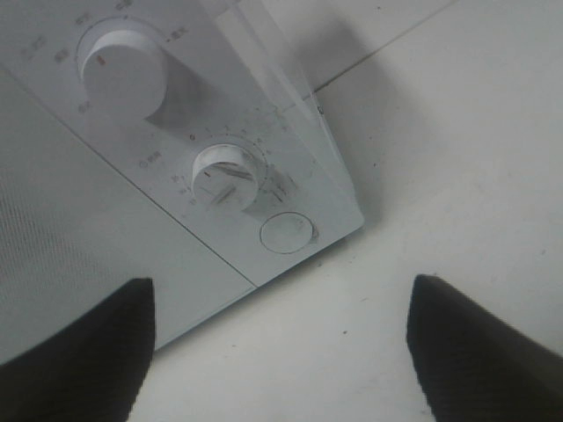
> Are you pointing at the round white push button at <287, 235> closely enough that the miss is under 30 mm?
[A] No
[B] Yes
[A]
